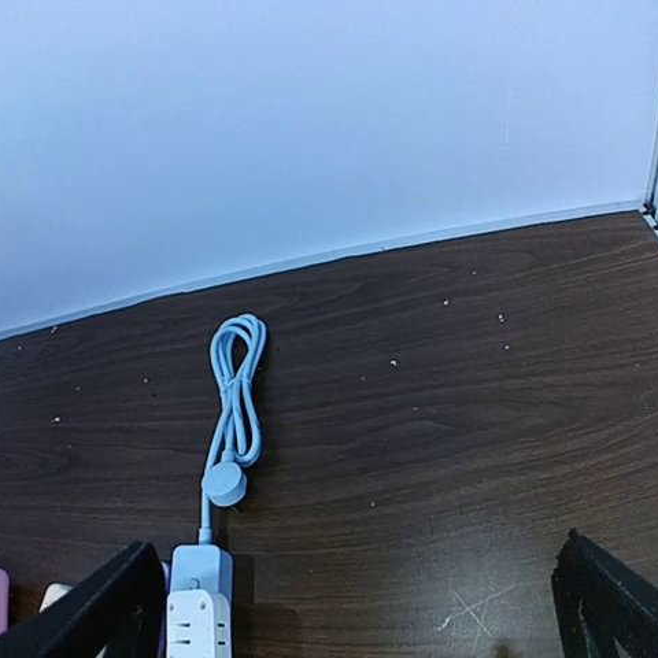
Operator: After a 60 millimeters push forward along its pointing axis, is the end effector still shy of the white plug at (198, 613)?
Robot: yes
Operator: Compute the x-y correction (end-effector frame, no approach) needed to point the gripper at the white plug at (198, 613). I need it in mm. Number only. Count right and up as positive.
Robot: (-106, -196)
